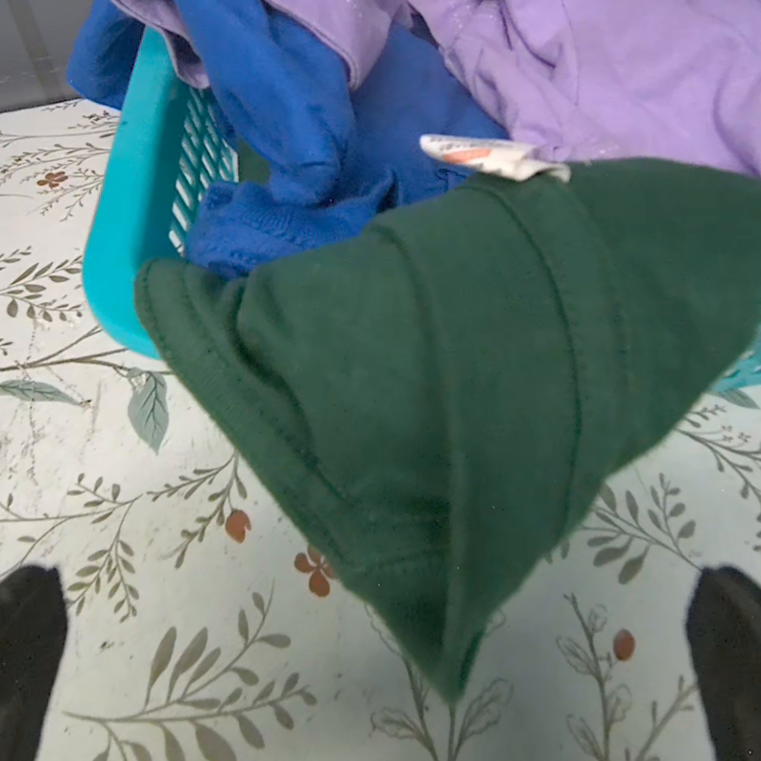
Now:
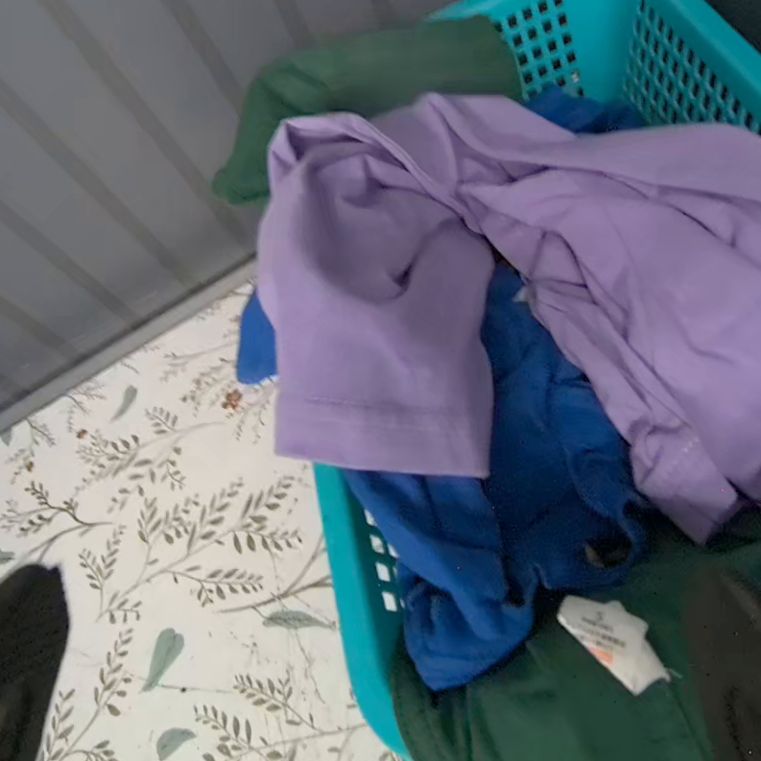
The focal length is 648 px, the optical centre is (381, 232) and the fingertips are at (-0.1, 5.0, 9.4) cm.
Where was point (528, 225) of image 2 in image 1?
out of view
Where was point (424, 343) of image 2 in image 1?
out of view
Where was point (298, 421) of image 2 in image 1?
out of view
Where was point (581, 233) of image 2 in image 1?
out of view
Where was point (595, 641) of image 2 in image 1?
[466, 147]
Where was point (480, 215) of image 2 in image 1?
out of view
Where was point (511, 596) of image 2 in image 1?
[349, 192]
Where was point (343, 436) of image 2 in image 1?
out of view
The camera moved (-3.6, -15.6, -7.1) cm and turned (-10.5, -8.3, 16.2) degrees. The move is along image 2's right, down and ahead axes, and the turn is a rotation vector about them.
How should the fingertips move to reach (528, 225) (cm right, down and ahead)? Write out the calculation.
Same point in image 1: out of view, so can't triangulate
Depth ≈ 32.2 cm
Right of the camera = (x − centre x) × depth / focal length = (528 − 381) × 32.2 / 648 = 7.3 cm
Down from the camera = (y − centre y) × depth / focal length = (225 − 232) × 32.2 / 648 = -0.3 cm
Offset = (right, down, depth) − fingertips = (7.3, -0.3, 32.2) − (-0.1, 5.0, 9.4) = (7.4, -5.3, 22.8) cm
Between the fingers? no
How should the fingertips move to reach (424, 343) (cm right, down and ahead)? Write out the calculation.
Same point in image 1: out of view, so can't triangulate
Depth ≈ 24.4 cm
Right of the camera ≈ 1.6 cm
Down from the camera ≈ 3.9 cm
Offset = (right, down, depth) − fingertips = (1.6, 3.9, 24.4) − (-0.1, 5.0, 9.4) = (1.7, -1.1, 15.0) cm
Between the fingers? no
